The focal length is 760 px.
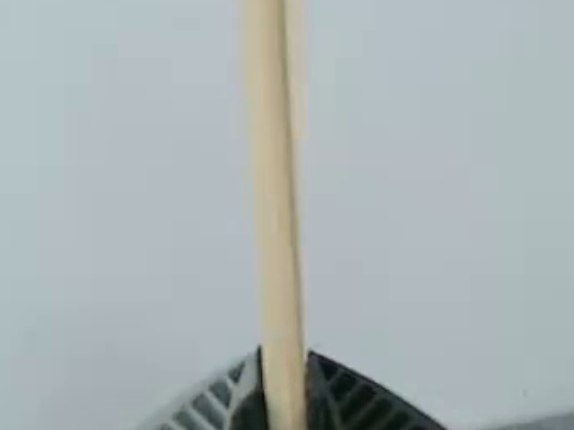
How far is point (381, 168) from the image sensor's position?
0.462m

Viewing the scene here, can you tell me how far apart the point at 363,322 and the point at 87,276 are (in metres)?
0.183

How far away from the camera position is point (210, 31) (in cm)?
39.6

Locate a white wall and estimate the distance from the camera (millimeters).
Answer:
(556,95), 503 millimeters

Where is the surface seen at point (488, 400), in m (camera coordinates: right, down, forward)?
(0.155, 0.143, 0.576)

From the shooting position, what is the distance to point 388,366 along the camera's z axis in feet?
1.698

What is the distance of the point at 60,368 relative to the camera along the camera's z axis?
16.25 inches

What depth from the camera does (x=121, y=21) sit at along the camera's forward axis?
1.240 ft

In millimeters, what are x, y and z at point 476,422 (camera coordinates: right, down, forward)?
(146, 160, 578)

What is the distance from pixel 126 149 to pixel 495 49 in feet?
0.768

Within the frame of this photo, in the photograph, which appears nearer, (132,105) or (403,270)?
(132,105)

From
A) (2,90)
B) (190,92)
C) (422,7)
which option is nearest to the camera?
(2,90)

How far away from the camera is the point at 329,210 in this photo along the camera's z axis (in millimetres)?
455

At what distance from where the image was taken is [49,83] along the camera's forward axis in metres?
0.370

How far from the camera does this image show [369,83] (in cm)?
44.1

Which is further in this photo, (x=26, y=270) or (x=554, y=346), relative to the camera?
(x=554, y=346)

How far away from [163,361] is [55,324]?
0.216 feet

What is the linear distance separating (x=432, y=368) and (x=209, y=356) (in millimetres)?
175
